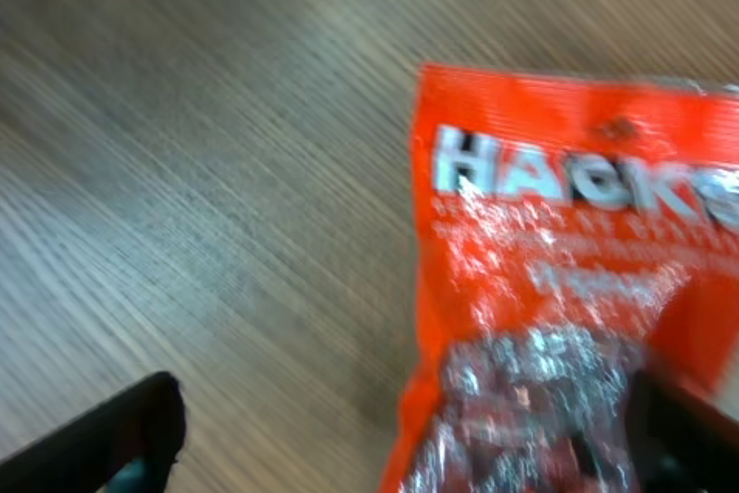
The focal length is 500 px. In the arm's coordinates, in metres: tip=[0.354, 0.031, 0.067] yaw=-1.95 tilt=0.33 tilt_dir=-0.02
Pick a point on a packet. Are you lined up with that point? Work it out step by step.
Packet: pixel (615, 196)
Spot straight below the gripper: (424, 310)
Gap right in the image ≈ 0.052 m
Gap up in the image ≈ 0.035 m
Image right, in the arm's axes = (cos(yaw), sin(yaw)) = (cos(-1.95), sin(-1.95)) = (-0.370, -0.929)
Image up, in the arm's axes = (-sin(yaw), cos(yaw)) = (0.929, -0.370)
Move = gap right × image right + gap up × image up = 0.052 × (-0.370, -0.929) + 0.035 × (0.929, -0.370) = (0.013, -0.061) m
Goal = tip + move = (0.354, 0.031) + (0.013, -0.061) = (0.367, -0.030) m
Distance to move = √(0.013² + (-0.061)²) = 0.062 m
Lined up (within 0.02 m)? 0.062 ≥ 0.02, so no
